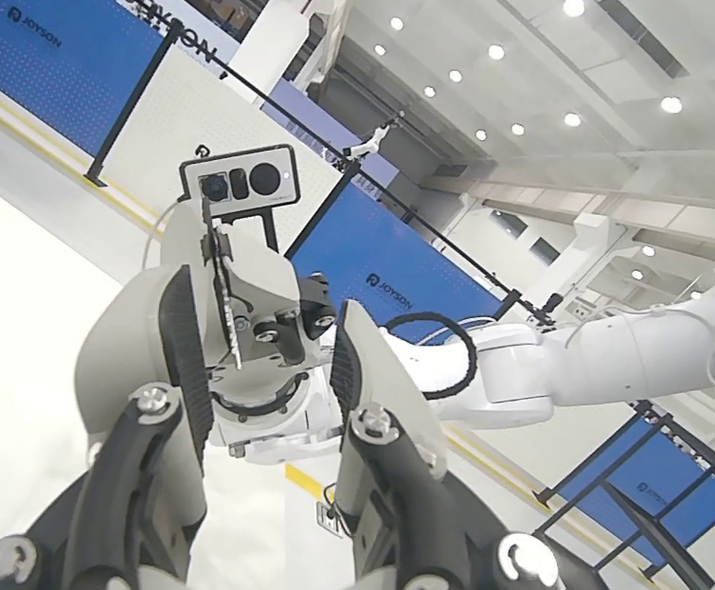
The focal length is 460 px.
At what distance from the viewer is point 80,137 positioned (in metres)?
2.897

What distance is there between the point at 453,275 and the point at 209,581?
315.1 cm

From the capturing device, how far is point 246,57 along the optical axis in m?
4.737

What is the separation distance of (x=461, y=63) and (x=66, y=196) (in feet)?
17.690

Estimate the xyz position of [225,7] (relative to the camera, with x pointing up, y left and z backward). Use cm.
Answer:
(406.0, 182.3, -620.8)

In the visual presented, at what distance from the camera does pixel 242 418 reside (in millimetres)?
257

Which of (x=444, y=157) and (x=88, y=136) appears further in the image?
(x=444, y=157)

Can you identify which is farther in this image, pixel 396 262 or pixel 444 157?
pixel 444 157

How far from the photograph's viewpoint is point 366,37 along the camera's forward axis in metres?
6.671

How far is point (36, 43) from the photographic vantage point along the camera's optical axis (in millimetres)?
2657

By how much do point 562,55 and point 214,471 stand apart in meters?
5.871

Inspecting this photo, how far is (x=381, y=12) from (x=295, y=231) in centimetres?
448.1

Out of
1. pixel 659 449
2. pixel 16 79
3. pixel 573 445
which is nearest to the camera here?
pixel 16 79

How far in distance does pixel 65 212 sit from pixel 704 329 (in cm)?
271.6

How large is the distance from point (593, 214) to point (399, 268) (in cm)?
387.6

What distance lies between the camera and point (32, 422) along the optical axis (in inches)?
12.87

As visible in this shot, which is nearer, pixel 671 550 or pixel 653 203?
pixel 671 550

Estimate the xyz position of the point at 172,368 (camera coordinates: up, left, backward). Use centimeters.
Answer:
(-1.5, 3.8, -8.9)

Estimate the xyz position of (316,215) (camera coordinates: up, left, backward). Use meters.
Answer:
(0.553, 0.283, -3.179)

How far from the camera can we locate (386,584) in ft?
0.214

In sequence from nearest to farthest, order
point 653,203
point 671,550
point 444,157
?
point 671,550 → point 653,203 → point 444,157

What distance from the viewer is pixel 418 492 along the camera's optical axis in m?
0.074

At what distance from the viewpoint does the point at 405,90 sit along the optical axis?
6.954m
